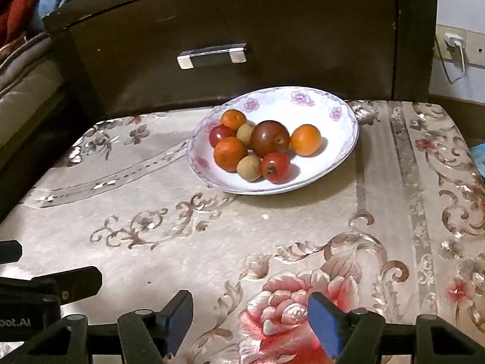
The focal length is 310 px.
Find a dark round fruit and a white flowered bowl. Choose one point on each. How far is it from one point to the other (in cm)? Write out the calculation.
Dark round fruit: pixel (270, 137), depth ≈ 30.0 cm
White flowered bowl: pixel (293, 106), depth ≈ 36.6 cm
Gap across the image ≈ 6.8 cm
Depth gap = 36.6 - 30.0 = 6.6 cm
Straight-line distance = sqrt(gap across the image^2 + depth gap^2) = sqrt(6.8^2 + 6.6^2) = 9.5 cm
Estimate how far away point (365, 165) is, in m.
0.303
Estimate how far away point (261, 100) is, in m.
0.375
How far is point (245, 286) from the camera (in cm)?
24.9
